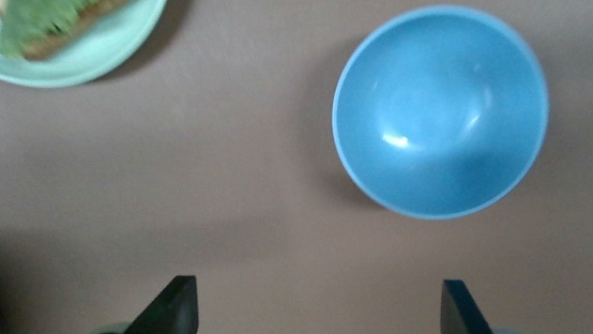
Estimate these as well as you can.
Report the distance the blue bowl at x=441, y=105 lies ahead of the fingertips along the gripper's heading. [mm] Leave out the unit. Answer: 155
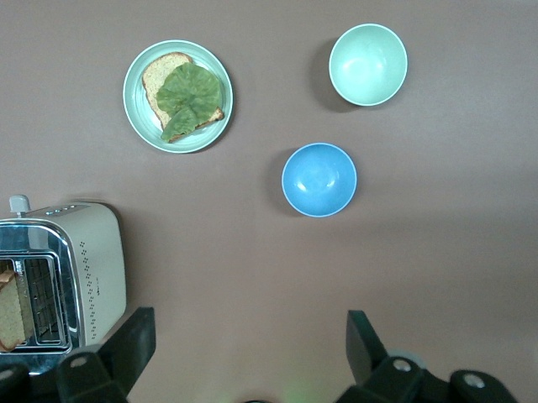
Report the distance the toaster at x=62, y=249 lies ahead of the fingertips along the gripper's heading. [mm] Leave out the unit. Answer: 308
